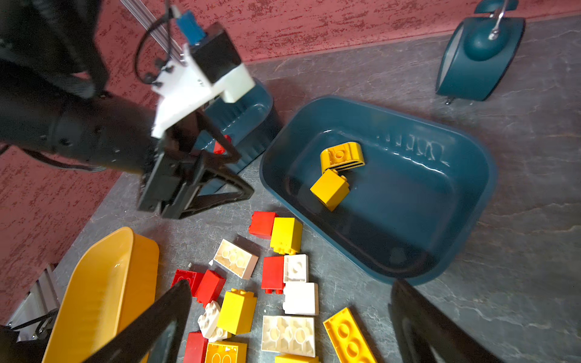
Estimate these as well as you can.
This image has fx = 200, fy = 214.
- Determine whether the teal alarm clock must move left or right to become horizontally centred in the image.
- Left.
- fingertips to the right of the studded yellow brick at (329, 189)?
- No.
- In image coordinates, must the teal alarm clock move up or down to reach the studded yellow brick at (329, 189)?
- Down.
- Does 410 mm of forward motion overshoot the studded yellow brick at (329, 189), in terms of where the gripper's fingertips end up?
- Yes.
